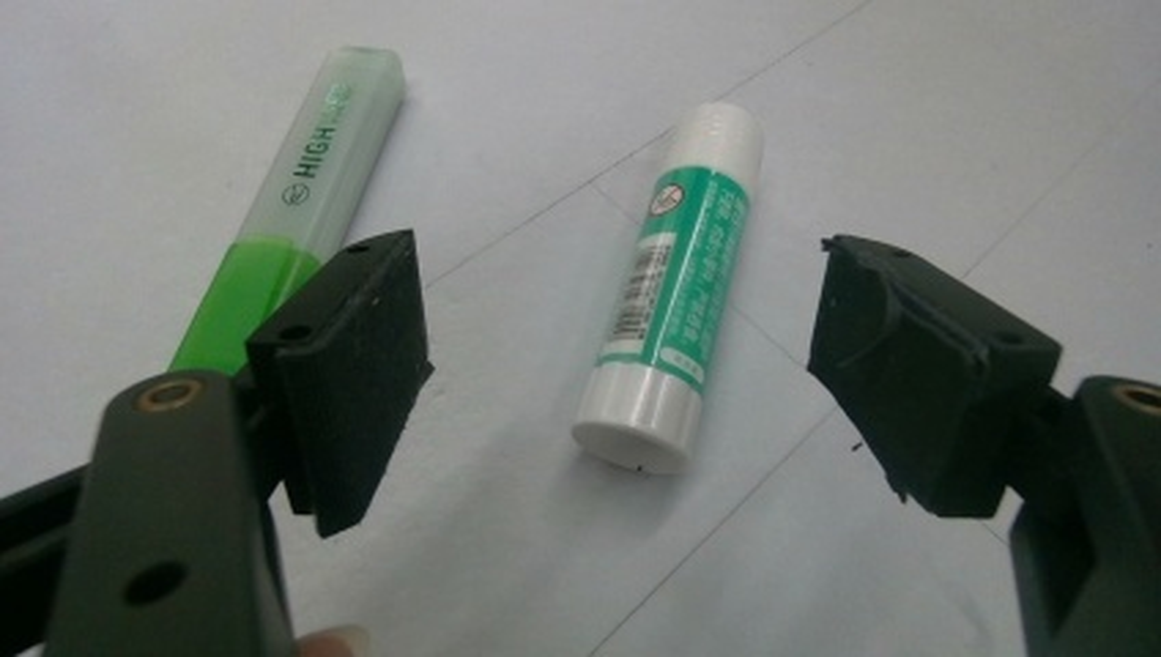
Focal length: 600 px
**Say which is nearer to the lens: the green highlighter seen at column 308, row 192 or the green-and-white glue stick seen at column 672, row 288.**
green-and-white glue stick

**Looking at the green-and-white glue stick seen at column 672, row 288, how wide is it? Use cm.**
2.2

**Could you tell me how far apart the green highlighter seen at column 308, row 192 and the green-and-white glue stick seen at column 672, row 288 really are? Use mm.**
98

